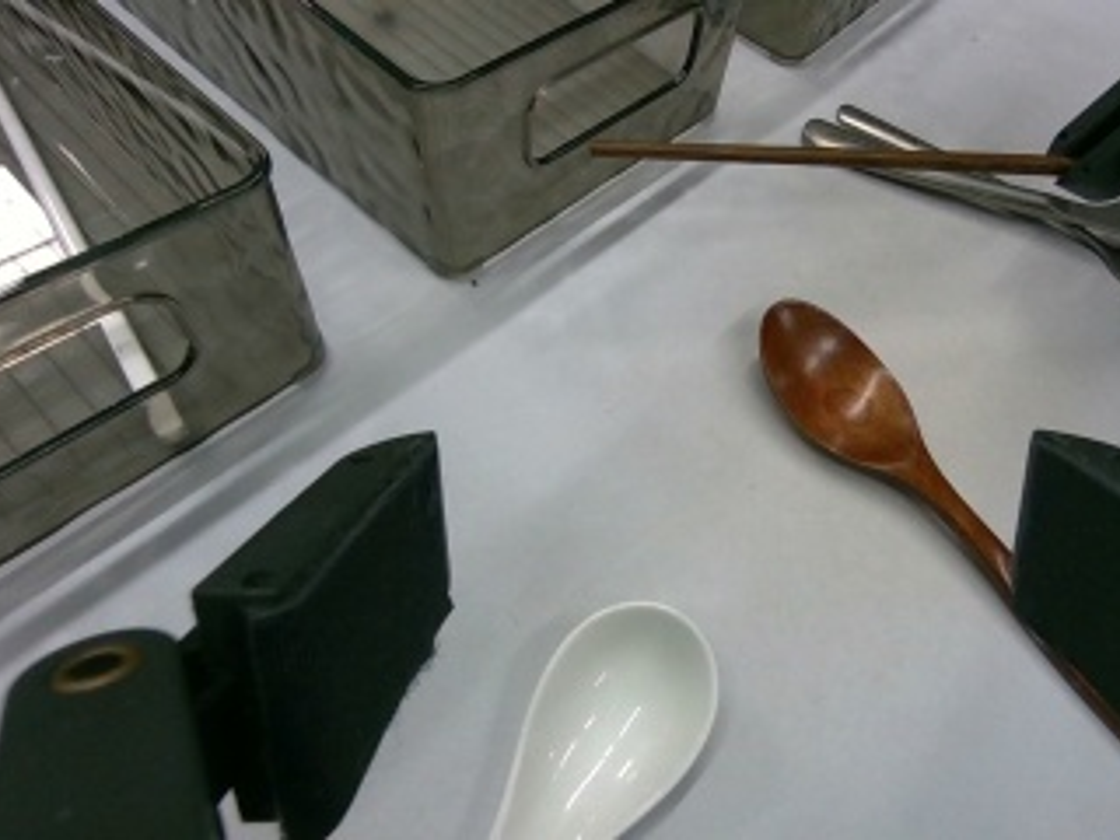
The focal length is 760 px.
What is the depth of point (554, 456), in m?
0.233
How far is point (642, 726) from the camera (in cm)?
18.6
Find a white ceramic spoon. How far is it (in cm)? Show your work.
Position in the image: (607, 726)
Opposite edges: (530, 698), (683, 775)
Span in pixels = sqrt((683 - 530)^2 + (775 - 698)^2) = 171 px
Actual span ≈ 4.1 cm
Depth = focal length * actual span / span in pixels = 760 * 4.1 / 171 = 18.2 cm
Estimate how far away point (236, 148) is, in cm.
18.0
